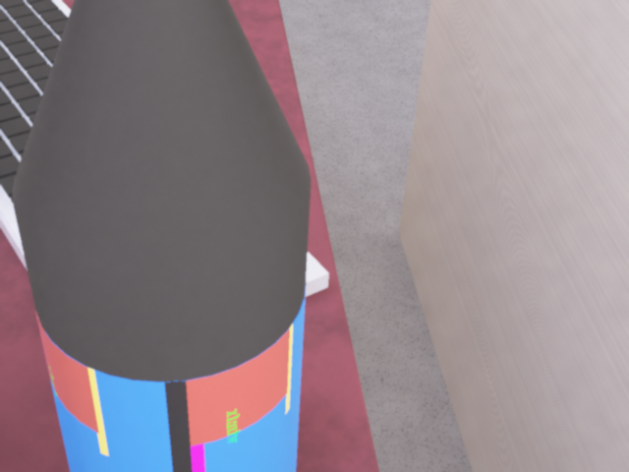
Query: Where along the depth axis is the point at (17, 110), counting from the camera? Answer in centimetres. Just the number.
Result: 56.1
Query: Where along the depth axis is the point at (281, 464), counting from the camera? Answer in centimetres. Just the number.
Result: 27.6
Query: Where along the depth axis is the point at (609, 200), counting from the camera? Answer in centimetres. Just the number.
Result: 79.8
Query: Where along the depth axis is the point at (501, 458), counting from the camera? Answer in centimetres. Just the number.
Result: 112.9
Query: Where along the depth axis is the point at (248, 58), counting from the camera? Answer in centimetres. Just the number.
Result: 20.4
